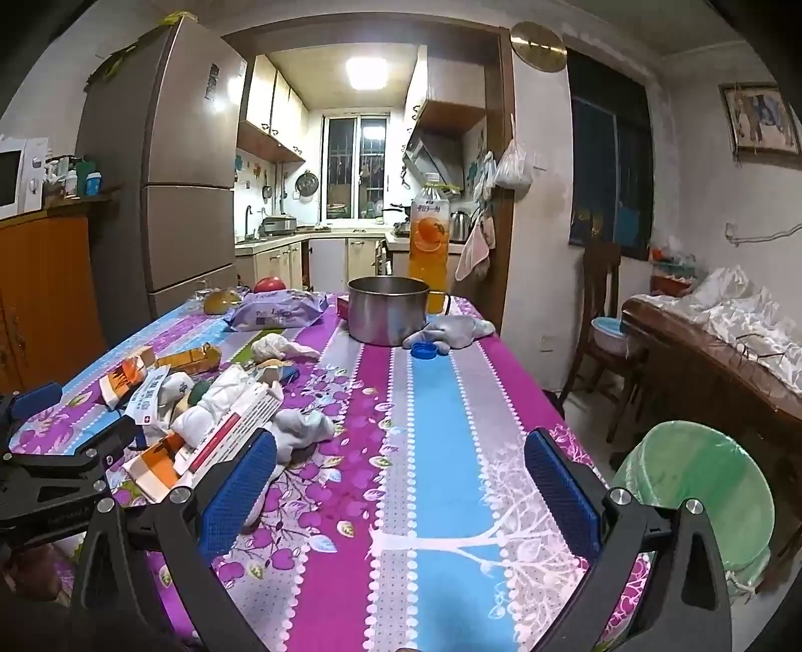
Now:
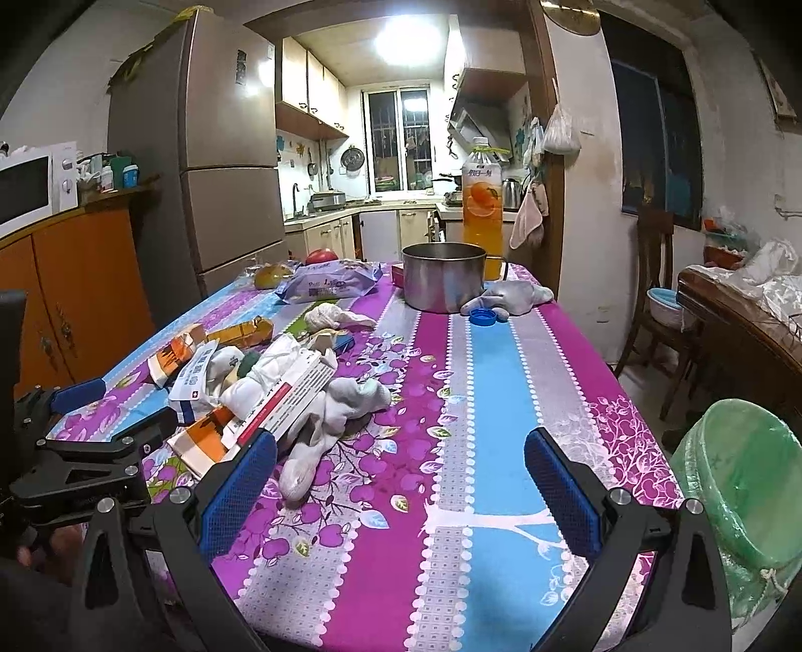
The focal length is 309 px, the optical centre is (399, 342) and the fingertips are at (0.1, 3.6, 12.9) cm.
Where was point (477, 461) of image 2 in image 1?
[418, 488]
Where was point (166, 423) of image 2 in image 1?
[126, 432]
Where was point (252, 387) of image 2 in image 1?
[202, 415]
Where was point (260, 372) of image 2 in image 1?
[211, 401]
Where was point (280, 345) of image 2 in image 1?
[230, 375]
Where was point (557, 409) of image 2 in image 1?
[495, 438]
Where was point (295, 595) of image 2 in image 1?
[254, 615]
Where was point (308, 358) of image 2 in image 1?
[256, 390]
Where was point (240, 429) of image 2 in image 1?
[192, 456]
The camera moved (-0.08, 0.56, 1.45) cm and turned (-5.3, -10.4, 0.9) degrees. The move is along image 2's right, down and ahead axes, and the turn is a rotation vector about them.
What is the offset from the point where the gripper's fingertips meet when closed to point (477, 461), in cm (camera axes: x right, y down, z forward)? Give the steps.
Same point in image 1: (418, 488)
Lens distortion: small
Corrected for the turn = (418, 488) rotated by (5.3, 10.4, -0.9) degrees = (476, 457)
Shift in y = 457 - 461 = -4 px, too small to triangulate
Estimated depth ~ 22.8 cm
Right of the camera ~ 6.2 cm
Down from the camera ~ 9.4 cm
From the fingertips = (right, down, depth) - fingertips = (6.2, 9.4, 22.8) - (0.1, 3.6, 12.9) = (6.1, 5.8, 9.9) cm
Is that point where the fingertips would close? no
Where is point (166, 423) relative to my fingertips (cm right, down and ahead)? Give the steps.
Same point in image 1: (126, 432)
Lens distortion: too large to triangulate
Estimated depth ~ 14.4 cm
Right of the camera ~ -14.2 cm
Down from the camera ~ 4.9 cm
From the fingertips = (right, down, depth) - fingertips = (-14.2, 4.9, 14.4) - (0.1, 3.6, 12.9) = (-14.3, 1.3, 1.5) cm
Is that point where the fingertips would close? no
